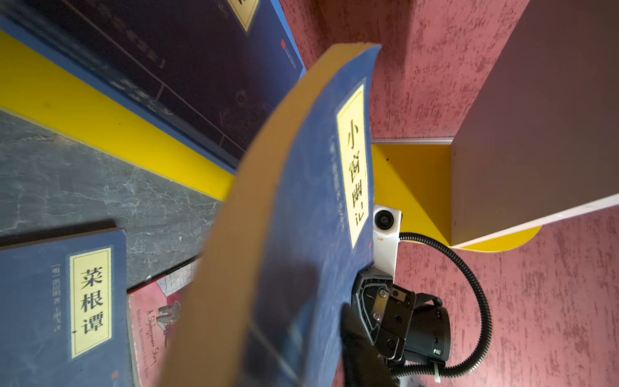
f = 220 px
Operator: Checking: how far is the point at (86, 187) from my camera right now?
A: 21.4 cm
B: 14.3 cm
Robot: A
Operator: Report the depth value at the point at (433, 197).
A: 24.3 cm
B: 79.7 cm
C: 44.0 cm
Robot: C
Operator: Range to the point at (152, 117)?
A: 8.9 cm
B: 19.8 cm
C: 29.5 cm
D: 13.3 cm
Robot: D
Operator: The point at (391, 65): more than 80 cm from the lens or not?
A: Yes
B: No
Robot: B
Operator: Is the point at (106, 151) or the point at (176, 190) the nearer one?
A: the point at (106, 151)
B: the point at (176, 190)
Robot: A
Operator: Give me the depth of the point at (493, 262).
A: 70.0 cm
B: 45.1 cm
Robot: A
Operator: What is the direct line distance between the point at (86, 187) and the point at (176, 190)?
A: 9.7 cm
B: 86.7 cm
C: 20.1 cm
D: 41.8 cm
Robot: A
